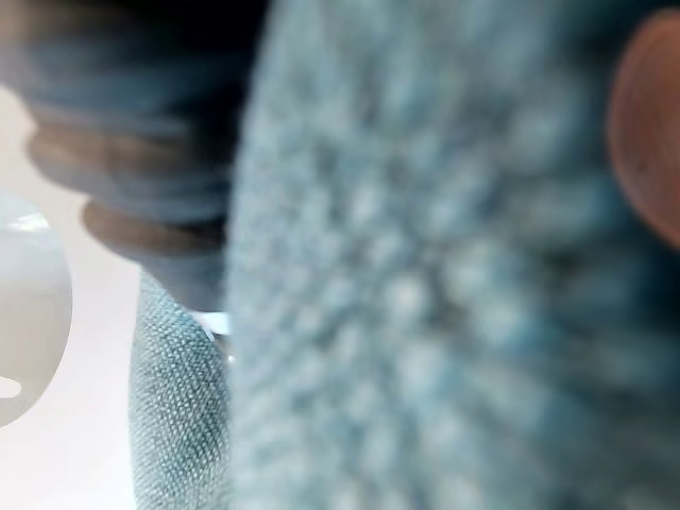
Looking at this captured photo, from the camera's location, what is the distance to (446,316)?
41 millimetres

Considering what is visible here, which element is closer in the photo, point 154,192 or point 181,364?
point 154,192

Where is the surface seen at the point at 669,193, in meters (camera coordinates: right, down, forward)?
(0.034, -0.007, 0.032)

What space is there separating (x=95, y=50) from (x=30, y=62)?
13mm

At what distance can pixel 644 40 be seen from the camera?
3.3 centimetres

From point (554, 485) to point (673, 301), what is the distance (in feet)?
0.068

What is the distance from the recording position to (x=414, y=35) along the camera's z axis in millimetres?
40

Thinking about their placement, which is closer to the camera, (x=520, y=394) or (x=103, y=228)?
(x=520, y=394)

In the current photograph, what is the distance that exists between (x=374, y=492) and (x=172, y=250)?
0.177 ft

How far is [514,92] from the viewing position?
37mm

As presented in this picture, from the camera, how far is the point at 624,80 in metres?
0.033

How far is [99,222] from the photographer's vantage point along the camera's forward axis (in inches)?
2.72

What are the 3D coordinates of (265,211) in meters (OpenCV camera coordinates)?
(-0.010, -0.010, 0.055)

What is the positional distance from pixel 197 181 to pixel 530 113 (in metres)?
0.047

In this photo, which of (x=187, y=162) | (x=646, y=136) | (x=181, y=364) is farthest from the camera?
(x=181, y=364)

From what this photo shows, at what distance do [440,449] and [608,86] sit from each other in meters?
0.043

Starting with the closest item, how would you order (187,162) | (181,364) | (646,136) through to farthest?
(646,136) < (187,162) < (181,364)

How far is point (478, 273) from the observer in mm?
39

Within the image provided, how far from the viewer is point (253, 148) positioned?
0.053 m

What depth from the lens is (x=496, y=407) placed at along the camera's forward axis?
1.45 inches

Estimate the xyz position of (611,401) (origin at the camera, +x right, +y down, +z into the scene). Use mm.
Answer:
(27, 13, 32)

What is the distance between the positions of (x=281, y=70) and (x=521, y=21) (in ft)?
0.096

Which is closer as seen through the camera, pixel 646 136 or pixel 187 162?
pixel 646 136
